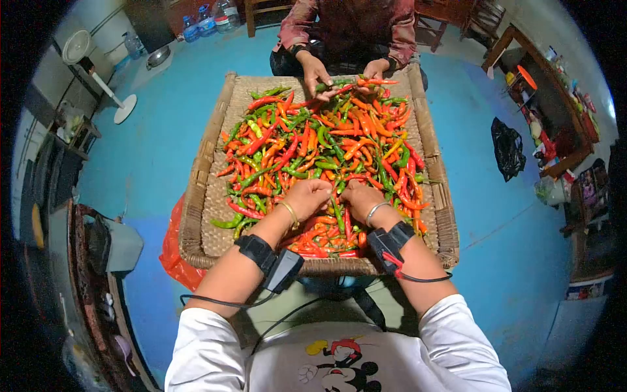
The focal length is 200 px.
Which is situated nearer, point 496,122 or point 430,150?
point 430,150

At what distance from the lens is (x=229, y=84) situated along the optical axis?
545mm

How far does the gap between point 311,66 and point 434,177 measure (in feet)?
1.341

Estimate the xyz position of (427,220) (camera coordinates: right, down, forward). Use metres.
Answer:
(0.255, 0.069, 0.414)

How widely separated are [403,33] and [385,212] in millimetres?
624

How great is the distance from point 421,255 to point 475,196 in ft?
3.287

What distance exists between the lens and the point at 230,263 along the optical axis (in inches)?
9.90

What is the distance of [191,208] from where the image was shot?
0.339 m

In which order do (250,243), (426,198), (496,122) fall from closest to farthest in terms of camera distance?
(250,243) < (426,198) < (496,122)

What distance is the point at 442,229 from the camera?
373 millimetres

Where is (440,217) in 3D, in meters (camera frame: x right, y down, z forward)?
(0.268, 0.058, 0.380)

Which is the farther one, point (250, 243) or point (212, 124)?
point (212, 124)

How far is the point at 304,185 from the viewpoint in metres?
0.341

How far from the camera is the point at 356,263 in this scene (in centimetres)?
33.3

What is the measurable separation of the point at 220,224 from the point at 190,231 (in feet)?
0.248

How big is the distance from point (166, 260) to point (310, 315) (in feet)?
2.643

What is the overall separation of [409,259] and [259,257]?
22.8 centimetres

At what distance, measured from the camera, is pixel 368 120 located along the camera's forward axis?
467mm

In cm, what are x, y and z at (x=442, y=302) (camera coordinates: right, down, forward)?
(19.4, 17.3, 23.3)

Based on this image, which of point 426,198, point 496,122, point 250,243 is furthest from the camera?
point 496,122

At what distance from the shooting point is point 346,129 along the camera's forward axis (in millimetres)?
467

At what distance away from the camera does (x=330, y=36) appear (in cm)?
87.2
